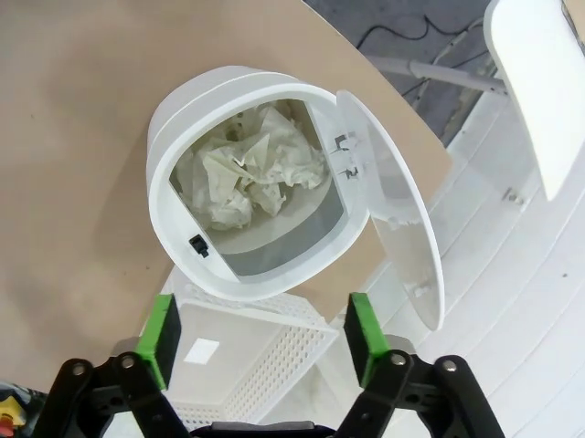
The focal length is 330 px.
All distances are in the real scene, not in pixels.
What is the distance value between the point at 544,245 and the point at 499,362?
0.49 m

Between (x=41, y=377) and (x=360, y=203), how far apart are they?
1.549ft

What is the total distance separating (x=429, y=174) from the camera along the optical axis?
1.413ft

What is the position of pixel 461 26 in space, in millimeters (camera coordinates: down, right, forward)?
(-1016, 850, 1315)

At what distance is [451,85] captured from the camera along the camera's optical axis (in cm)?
147.0

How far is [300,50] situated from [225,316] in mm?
316

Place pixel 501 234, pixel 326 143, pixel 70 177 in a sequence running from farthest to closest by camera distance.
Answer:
pixel 501 234, pixel 70 177, pixel 326 143

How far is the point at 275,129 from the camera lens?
0.734 ft

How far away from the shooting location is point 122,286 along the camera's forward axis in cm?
32.5

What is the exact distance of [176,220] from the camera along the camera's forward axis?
17.6 cm

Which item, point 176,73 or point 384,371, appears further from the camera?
point 176,73

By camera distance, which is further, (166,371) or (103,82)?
(103,82)

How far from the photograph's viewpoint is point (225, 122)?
0.23m

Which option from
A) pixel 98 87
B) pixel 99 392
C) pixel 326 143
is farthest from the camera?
pixel 98 87

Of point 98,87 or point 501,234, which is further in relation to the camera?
point 501,234

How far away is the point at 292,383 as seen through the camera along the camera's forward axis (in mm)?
409

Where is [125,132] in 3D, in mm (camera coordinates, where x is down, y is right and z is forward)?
(-81, -143, 252)

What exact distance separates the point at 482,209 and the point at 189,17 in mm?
1437

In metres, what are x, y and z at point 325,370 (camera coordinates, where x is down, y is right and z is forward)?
(0.731, 0.166, 1.582)

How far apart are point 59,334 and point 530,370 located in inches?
53.90

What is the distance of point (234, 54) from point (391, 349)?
0.845 feet

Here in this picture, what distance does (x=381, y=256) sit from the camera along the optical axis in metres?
0.47

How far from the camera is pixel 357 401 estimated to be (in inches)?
3.18
